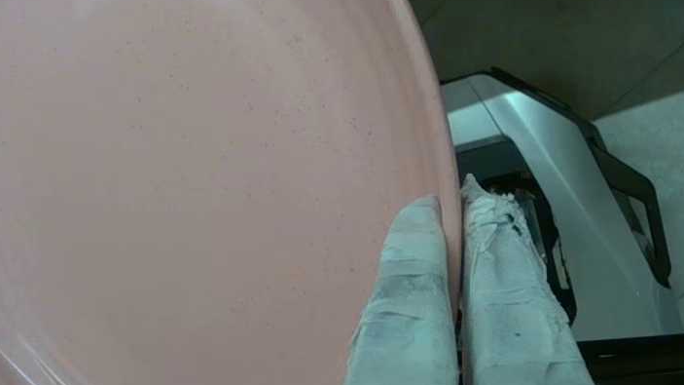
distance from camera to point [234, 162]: 18 cm
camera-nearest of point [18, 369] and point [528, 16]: Point [18, 369]
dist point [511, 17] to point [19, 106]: 99 cm
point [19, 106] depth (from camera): 20 cm
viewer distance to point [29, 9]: 19 cm
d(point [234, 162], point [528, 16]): 99 cm
